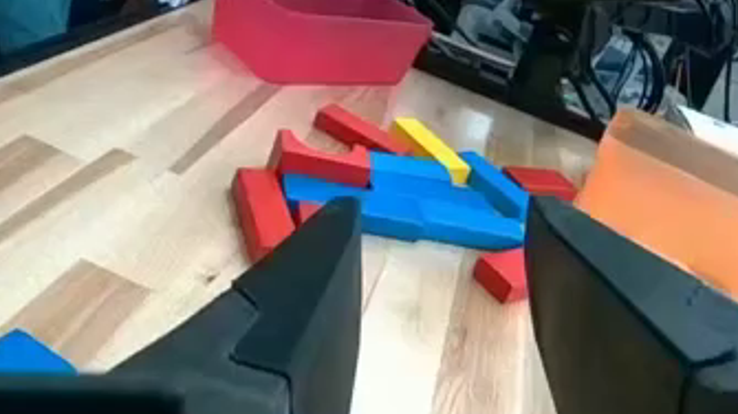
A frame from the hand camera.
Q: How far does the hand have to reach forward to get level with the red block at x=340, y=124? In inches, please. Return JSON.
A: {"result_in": 15.9}
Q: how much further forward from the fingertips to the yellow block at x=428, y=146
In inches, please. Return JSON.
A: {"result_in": 16.3}
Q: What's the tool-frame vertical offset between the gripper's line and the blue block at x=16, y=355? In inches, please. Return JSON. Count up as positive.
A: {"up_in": -4.4}
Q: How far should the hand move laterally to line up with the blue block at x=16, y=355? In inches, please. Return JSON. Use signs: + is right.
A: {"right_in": -5.4}
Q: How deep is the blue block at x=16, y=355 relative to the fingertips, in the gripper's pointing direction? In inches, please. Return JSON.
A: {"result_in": 4.1}
